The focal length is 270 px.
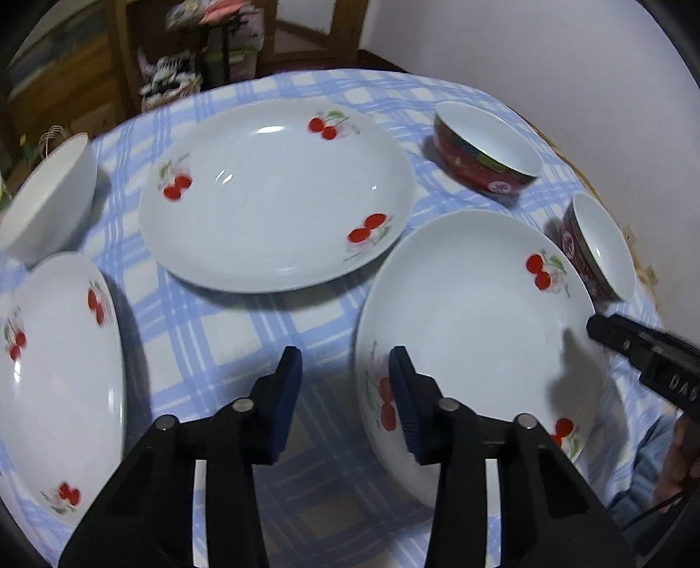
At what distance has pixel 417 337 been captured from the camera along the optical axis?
144 mm

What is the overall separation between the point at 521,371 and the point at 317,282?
144mm

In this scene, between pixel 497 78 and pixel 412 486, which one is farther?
pixel 497 78

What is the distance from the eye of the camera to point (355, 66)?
147.5 cm

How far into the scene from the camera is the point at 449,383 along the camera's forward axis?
0.135 meters

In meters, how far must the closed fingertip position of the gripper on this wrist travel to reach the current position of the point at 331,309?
0.029

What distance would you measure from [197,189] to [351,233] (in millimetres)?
119

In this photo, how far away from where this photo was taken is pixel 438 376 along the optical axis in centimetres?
13.6

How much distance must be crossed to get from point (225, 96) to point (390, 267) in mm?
281

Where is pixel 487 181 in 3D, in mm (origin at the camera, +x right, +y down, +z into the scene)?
(108, -80, 176)

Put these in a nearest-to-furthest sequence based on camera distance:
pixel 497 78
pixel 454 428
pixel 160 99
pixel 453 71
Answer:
pixel 454 428 < pixel 160 99 < pixel 497 78 < pixel 453 71

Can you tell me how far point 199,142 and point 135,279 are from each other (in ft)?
0.399

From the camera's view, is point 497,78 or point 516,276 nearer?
point 516,276

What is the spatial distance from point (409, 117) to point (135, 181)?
0.284 m

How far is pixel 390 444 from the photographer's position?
0.336ft

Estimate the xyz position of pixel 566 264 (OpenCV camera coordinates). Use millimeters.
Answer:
(160, -16, 148)

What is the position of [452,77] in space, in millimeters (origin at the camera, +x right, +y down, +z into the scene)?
(583, -1148, 1071)

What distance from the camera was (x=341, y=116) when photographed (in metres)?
0.192

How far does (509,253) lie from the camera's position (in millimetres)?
164

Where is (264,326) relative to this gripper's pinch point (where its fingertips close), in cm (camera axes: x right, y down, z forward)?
(-4.4, -1.3, 0.7)

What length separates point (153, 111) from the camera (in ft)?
0.678

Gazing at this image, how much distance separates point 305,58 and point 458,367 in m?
2.080

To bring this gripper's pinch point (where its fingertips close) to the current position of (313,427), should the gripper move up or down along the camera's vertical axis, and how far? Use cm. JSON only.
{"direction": "down", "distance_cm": 3.6}

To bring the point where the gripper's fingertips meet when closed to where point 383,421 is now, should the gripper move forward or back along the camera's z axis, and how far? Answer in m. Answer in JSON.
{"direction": "back", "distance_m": 0.022}

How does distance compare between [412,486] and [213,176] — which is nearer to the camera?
[412,486]

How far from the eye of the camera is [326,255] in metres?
0.154

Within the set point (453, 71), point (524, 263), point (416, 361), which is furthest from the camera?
point (453, 71)
